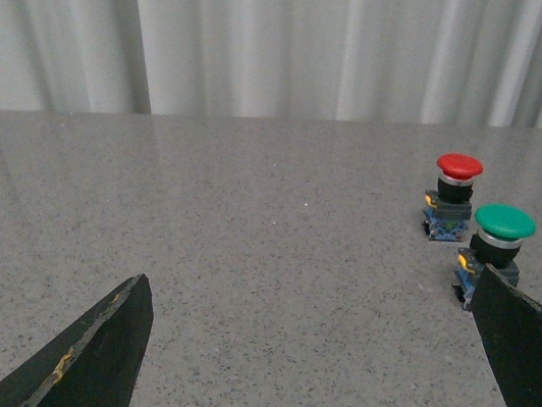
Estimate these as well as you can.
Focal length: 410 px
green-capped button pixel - x=499, y=246
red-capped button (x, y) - x=453, y=195
